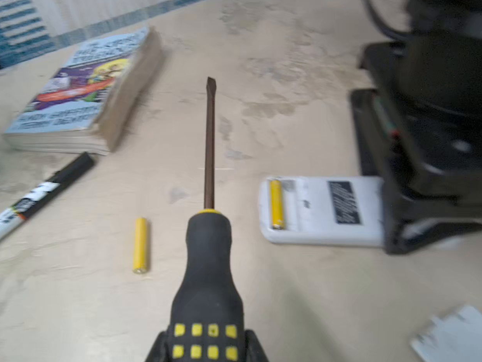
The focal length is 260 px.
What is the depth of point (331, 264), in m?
0.188
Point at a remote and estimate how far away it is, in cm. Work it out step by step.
Location: (320, 212)
Opposite edges: (321, 176), (321, 245)
Size in pixels = 245 - 176 = 69 px
True size ≈ 5.2 cm
Distance = focal length × true size / size in pixels = 260 × 5.2 / 69 = 19.6 cm
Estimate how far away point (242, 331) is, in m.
0.078
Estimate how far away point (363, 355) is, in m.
0.157
